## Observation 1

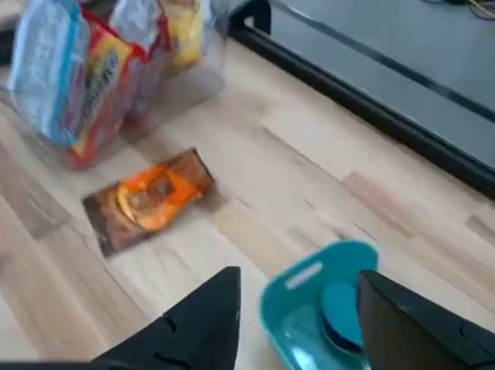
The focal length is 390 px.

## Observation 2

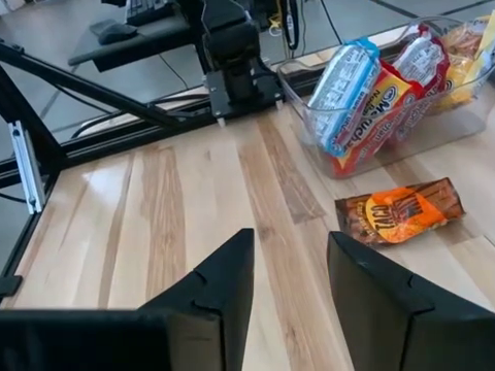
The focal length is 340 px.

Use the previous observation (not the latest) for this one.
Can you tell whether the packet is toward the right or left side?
left
